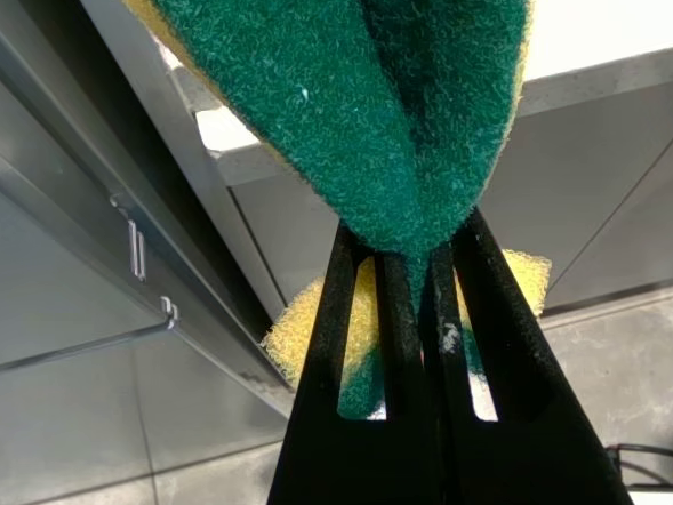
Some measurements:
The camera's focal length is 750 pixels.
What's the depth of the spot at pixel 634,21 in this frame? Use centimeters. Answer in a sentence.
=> In camera coordinates, the spot at pixel 634,21 has a depth of 36.3 cm.
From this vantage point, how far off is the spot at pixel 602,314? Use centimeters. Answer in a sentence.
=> The camera sees the spot at pixel 602,314 at a depth of 108.4 cm.
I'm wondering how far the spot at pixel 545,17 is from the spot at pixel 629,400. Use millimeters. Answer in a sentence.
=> From the spot at pixel 629,400 to the spot at pixel 545,17 it is 813 mm.
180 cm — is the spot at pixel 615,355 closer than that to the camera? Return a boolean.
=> True
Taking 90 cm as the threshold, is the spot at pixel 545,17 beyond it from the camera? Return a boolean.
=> False
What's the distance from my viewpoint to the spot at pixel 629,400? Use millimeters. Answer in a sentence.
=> The estimated depth of the spot at pixel 629,400 from the camera is 1045 mm.
